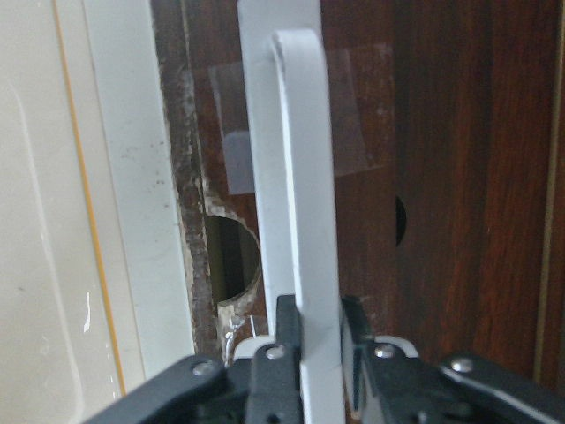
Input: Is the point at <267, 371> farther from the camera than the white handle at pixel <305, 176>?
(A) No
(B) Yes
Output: (A)
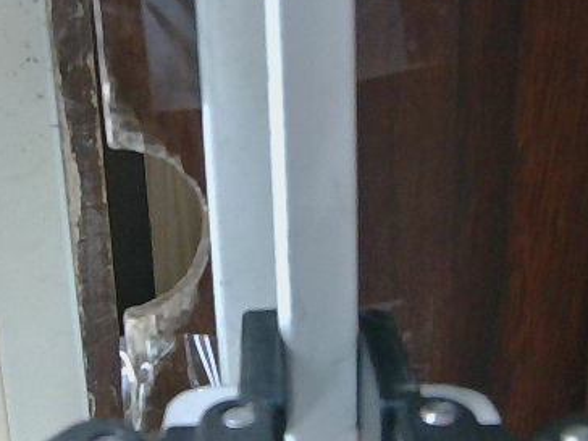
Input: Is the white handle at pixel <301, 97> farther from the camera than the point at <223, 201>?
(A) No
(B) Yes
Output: (A)
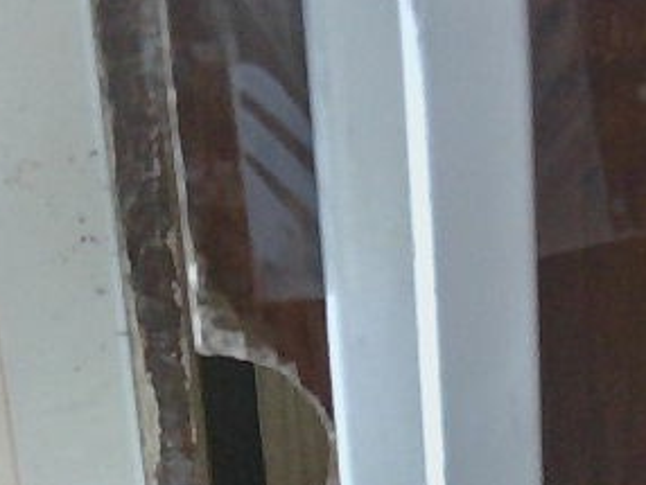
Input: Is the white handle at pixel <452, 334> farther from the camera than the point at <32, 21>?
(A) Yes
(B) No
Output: (B)
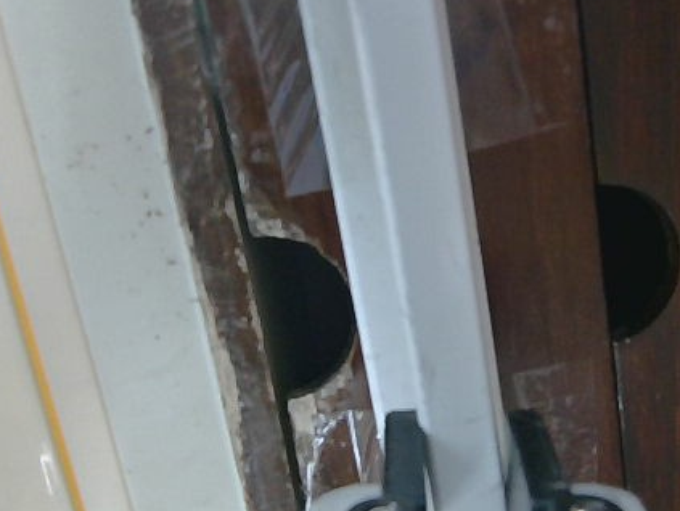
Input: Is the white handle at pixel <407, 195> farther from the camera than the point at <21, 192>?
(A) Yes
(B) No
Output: (B)
